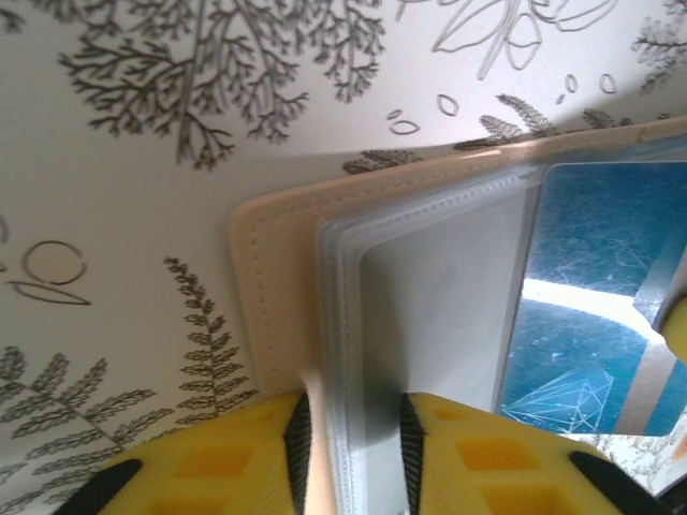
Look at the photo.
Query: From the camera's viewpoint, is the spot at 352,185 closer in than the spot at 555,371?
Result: Yes
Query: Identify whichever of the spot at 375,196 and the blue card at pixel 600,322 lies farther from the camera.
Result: The blue card at pixel 600,322
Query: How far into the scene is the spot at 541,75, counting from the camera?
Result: About 8.8 centimeters
